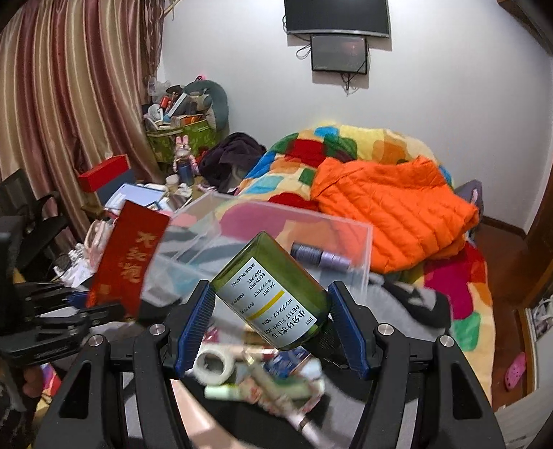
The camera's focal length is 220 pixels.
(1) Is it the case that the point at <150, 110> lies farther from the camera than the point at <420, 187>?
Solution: yep
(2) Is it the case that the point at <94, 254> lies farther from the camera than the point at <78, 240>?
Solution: nope
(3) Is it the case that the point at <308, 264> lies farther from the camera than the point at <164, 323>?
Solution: yep
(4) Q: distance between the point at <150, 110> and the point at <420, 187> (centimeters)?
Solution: 212.3 centimetres
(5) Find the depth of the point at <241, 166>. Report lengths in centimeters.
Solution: 97.7 centimetres
